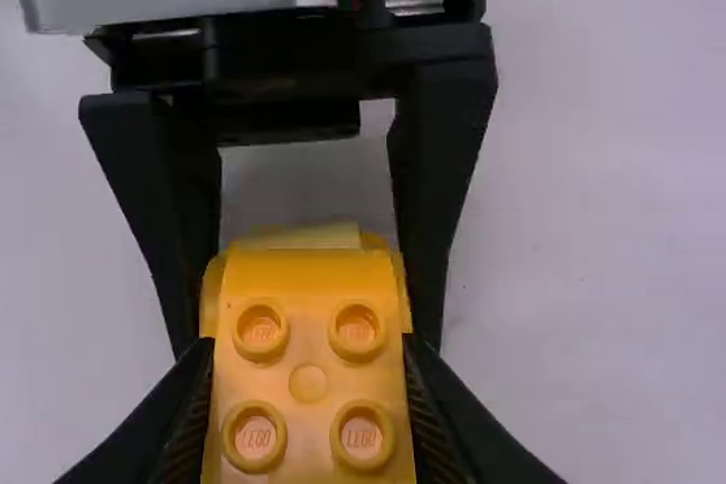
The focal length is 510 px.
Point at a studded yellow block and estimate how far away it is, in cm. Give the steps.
Position in the image: (305, 314)
Edges: (215, 356), (401, 354)
Size in the image = √((401 − 215)² + (356 − 354)²) = 186 px
Actual size ≈ 3.1 cm
Distance from the camera = focal length × actual size ÷ size in the image = 510 × 3.1 ÷ 186 = 8.5 cm
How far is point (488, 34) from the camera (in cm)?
11.8
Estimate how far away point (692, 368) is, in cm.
14.7
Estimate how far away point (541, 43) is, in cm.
24.4
